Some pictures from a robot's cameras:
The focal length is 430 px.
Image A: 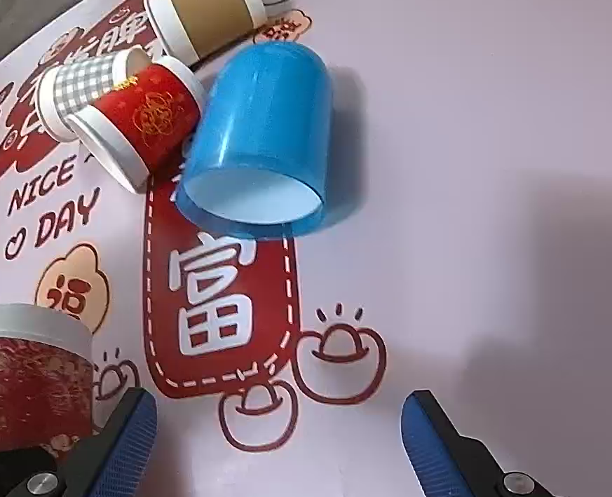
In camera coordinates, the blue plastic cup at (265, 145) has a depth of 7.3 inches.
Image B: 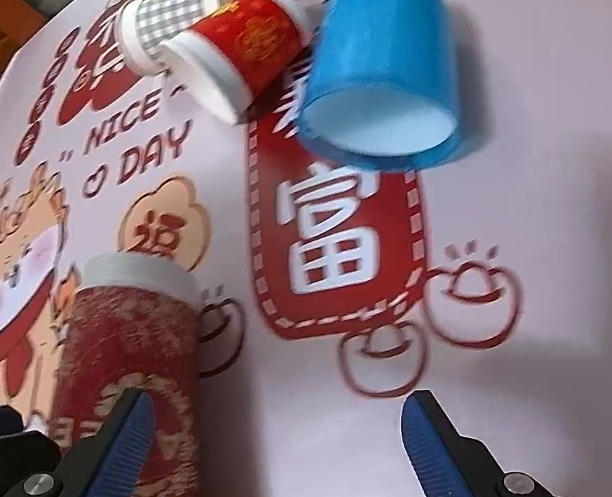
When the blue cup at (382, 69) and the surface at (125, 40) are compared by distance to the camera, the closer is the blue cup at (382, 69).
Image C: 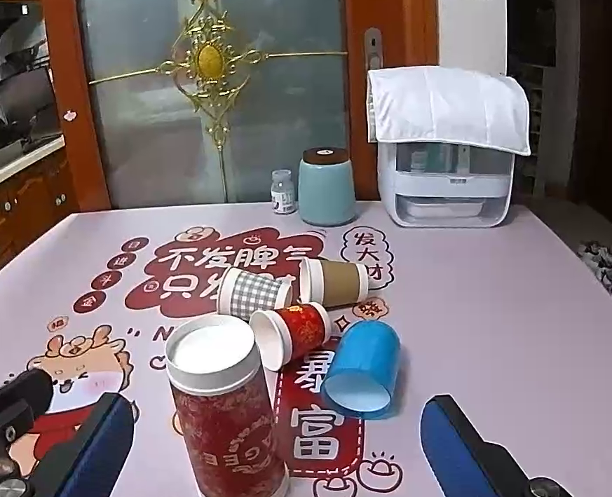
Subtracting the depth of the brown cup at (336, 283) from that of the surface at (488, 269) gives 4.5 inches.
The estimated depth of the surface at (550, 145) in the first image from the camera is 8.2 inches.
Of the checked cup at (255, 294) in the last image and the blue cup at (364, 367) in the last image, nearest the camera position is the blue cup.
